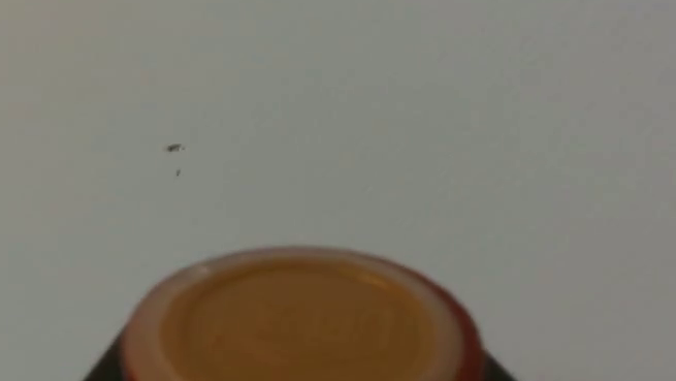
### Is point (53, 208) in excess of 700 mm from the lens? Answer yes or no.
No

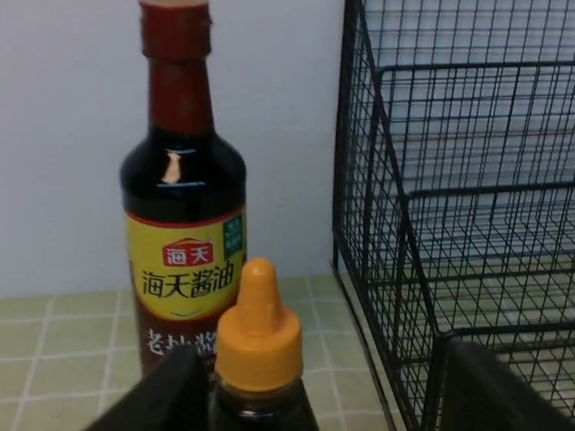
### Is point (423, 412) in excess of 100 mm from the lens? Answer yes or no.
Yes

